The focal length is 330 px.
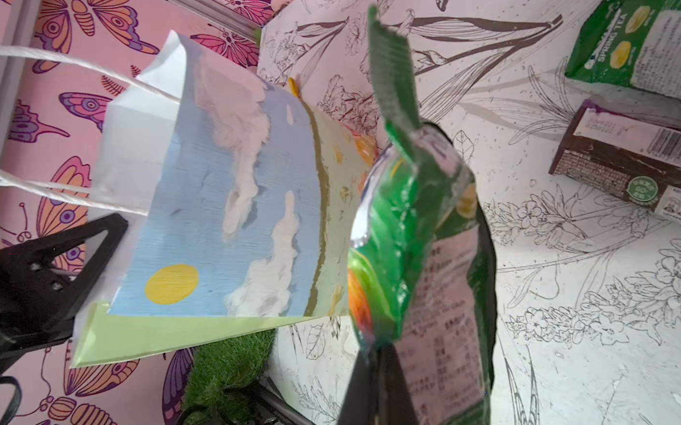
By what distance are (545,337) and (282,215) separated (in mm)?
232

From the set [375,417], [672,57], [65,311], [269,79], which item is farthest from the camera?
[269,79]

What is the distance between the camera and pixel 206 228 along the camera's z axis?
0.746ft

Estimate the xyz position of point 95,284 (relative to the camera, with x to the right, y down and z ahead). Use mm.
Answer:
(-194, 52, 291)

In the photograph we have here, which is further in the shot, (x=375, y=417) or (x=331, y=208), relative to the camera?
(x=331, y=208)

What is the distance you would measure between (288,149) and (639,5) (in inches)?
11.05

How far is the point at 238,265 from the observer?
0.815 feet

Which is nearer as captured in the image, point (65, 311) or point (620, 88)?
point (620, 88)

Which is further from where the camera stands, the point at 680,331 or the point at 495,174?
the point at 495,174

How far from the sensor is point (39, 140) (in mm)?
611

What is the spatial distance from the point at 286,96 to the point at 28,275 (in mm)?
232

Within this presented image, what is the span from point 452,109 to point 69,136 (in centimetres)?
67.5

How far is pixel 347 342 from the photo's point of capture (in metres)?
0.446

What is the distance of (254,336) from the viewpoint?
59.7cm

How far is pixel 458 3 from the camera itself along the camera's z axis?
35.3 centimetres

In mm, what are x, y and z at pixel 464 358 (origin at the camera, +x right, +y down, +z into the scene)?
(38, 41, 101)

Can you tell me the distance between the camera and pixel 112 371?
679 mm

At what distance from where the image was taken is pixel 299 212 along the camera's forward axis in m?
0.283

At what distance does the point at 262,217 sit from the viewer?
255mm

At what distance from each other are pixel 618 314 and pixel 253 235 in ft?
0.886

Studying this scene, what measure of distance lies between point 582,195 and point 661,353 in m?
0.109

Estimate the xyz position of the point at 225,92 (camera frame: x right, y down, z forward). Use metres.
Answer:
(-0.081, -0.082, 0.238)

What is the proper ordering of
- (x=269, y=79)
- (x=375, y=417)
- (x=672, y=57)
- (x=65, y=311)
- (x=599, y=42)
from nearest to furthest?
(x=375, y=417)
(x=672, y=57)
(x=599, y=42)
(x=65, y=311)
(x=269, y=79)
